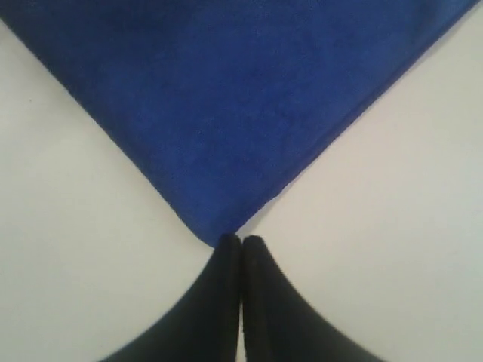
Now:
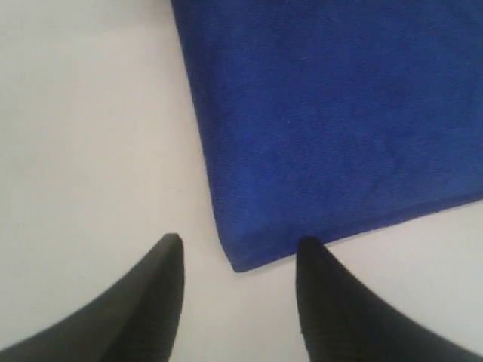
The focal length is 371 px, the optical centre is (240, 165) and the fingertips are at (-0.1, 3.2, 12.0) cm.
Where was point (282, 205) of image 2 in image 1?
[228, 189]
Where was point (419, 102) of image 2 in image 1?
[281, 70]
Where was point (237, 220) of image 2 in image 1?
[200, 214]
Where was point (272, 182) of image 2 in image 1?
[210, 177]
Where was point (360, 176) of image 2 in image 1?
[270, 140]
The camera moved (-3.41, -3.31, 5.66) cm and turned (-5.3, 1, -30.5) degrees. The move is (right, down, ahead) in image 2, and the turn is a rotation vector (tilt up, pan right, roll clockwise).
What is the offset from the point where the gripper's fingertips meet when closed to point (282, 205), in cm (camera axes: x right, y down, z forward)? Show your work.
Match in image 1: (228, 189)
Lens distortion: small
With the camera's turn undone = (228, 189) rotated by (5.3, -1, 30.5) degrees = (220, 145)
Disparity in x = 220 - 282 = -62 px
Pixels from centre = 220 - 240 = -20 px
Depth = (focal length * move right - pixels from centre * move ahead) / disparity = (371 * (-3.41) - (-20) * 5.66) / (-62) = (-1265.11 - (-113.2)) / (-62) = -1151.91 / (-62) = 18.6 cm
Right of the camera = (x - centre x) * depth / focal length = (282 - 240) * 18.6 / 371 = 2.1 cm
Down from the camera = (y - centre y) * depth / focal length = (205 - 165) * 18.6 / 371 = 2.0 cm
From the fingertips = (right, down, depth) - fingertips = (2.1, 2.0, 18.6) - (-0.1, 3.2, 12.0) = (2.2, -1.2, 6.6) cm
Between the fingers? no
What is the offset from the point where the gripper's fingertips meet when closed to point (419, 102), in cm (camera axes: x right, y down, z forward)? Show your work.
Match in image 1: (281, 70)
Lens distortion: small
With the camera's turn undone = (281, 70) rotated by (5.3, -1, 30.5) degrees = (328, 68)
Disparity in x = 328 - 419 = -91 px
Pixels from centre = 328 - 240 = 88 px
Depth = (focal length * move right - pixels from centre * move ahead) / disparity = (371 * (-3.41) - 88 * 5.66) / (-91) = (-1265.11 - 498.08) / (-91) = -1763.19 / (-91) = 19.4 cm
Right of the camera ≈ 9.3 cm
Down from the camera ≈ -3.2 cm
From the fingertips = (right, down, depth) - fingertips = (9.3, -3.2, 19.4) - (-0.1, 3.2, 12.0) = (9.4, -6.4, 7.4) cm
Between the fingers? no
